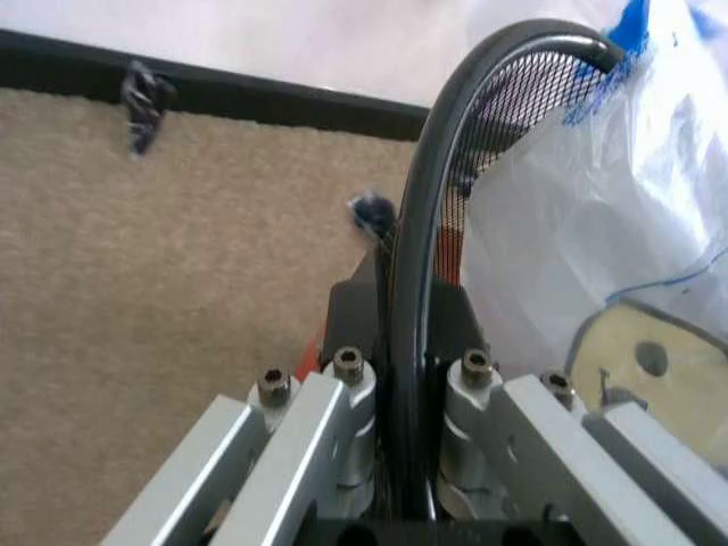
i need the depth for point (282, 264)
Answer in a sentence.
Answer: From the lens, point (282, 264) is about 397 mm away.
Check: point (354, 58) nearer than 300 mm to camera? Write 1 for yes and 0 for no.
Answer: 0
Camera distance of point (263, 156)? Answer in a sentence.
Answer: Measured from the camera, point (263, 156) is 415 mm away.
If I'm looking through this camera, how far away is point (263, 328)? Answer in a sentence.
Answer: The camera's distance to point (263, 328) comes out to 373 mm.
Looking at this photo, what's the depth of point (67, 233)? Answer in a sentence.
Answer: Relative to the camera, point (67, 233) sits at a depth of 318 mm.
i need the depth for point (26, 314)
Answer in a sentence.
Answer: From the viewpoint of this photo, point (26, 314) is 294 mm away.
